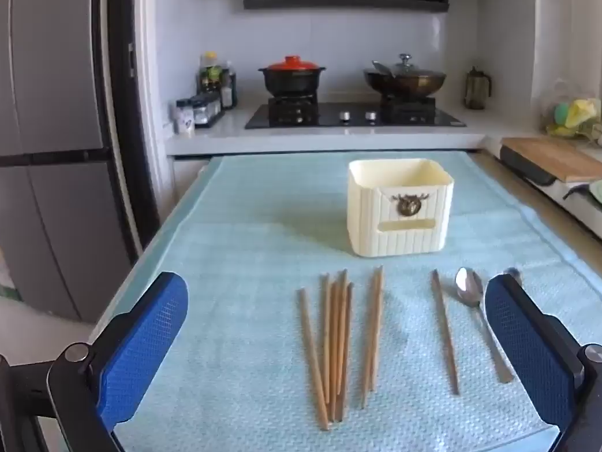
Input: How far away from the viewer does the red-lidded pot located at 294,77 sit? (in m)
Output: 1.228 metres
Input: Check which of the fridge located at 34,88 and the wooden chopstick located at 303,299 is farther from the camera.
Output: The fridge
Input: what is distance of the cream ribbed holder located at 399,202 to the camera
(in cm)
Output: 53.8 centimetres
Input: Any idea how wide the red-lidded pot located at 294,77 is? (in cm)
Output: 20.2 centimetres
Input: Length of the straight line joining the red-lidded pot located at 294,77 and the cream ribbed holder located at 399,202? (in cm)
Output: 82.7 centimetres
